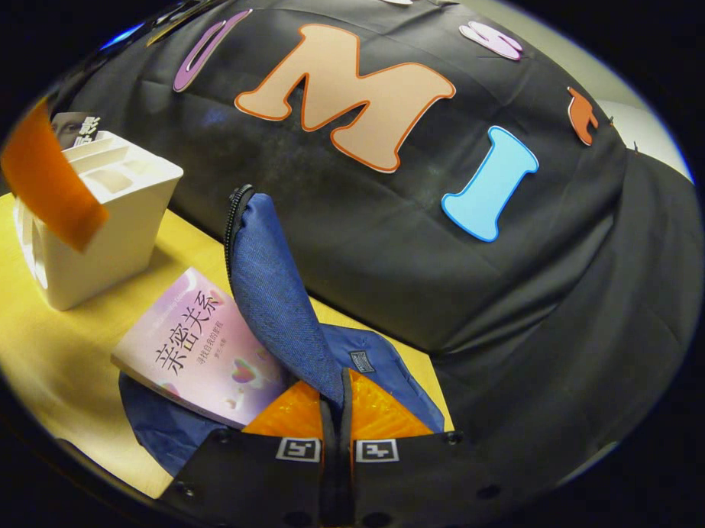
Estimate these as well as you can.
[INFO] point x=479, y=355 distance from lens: 26.9 inches.
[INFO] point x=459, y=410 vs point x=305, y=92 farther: Point x=459, y=410.
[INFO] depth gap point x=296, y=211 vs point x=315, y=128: 3.5 inches.
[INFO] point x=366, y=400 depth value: 3.7 inches.
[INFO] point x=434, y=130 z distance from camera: 16.2 inches.
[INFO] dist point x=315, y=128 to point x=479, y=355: 33.9 inches.
